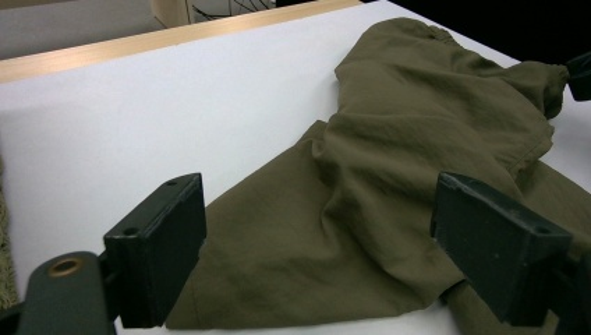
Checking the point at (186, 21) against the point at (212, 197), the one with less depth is the point at (212, 197).
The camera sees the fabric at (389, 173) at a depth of 0.214 m.
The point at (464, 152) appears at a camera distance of 0.220 m.
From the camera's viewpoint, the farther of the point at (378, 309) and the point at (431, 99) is the point at (431, 99).
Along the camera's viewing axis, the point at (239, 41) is 0.406 m out.
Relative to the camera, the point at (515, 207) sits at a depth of 0.072 m.
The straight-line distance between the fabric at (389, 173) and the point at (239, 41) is 0.296 m.
